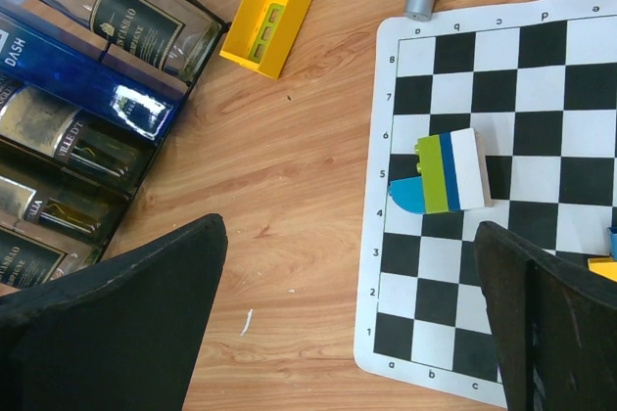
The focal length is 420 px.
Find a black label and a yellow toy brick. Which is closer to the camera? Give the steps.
Black label: at (128, 22), depth ≈ 42.9 cm
Yellow toy brick: at (275, 4), depth ≈ 47.8 cm
Compare the depths: 42.9 < 47.8
Answer: black label
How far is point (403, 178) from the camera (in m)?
0.389
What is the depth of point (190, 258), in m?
0.119
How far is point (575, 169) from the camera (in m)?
0.325
